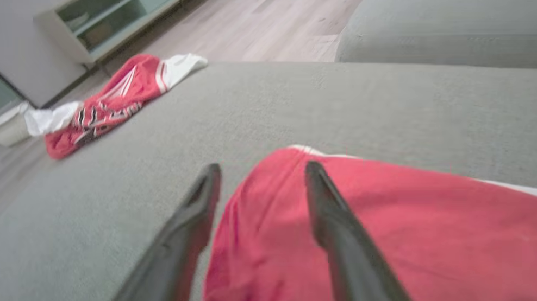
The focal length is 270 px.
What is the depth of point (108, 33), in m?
2.05
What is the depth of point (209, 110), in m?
0.36
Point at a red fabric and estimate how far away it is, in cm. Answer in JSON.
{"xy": [131, 88], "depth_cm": 48.6}
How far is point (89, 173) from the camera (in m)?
0.37
